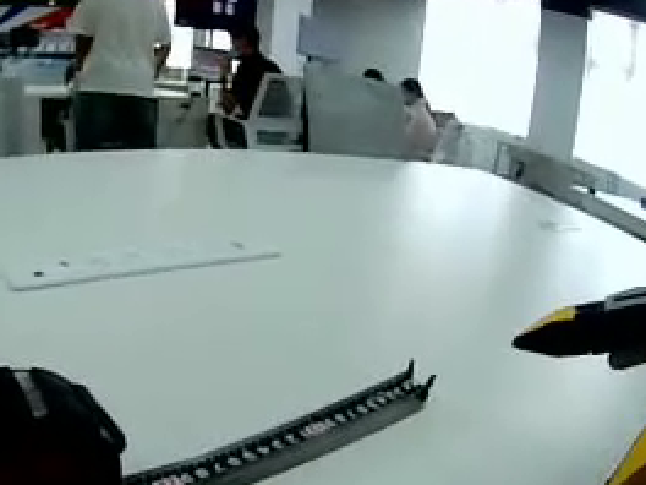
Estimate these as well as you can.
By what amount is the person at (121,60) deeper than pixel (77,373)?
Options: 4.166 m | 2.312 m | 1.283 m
2.312 m
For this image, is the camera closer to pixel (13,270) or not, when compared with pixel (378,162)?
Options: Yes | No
Yes
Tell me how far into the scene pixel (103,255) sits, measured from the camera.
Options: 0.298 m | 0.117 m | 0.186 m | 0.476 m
0.476 m
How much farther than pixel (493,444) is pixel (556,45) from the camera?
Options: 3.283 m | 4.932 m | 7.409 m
4.932 m
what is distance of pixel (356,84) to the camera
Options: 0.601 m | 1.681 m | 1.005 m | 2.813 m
1.681 m
